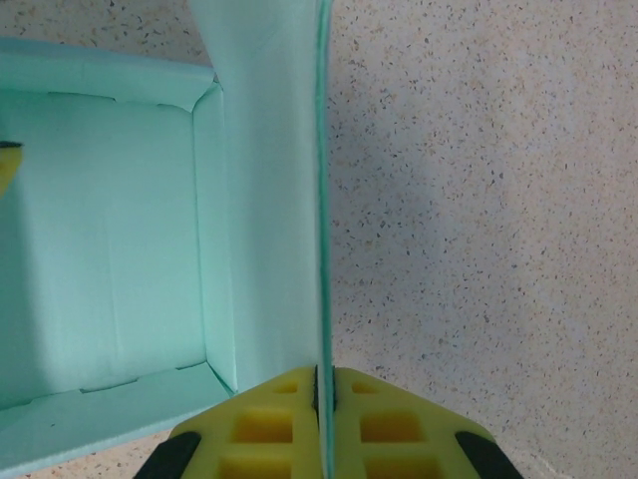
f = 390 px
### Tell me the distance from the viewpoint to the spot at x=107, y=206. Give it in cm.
Somewhere near 19.1 centimetres.

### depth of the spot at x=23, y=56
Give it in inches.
Looks like 5.6 inches.

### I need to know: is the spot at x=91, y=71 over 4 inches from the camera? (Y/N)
Y

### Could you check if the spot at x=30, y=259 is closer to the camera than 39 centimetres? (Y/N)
Y

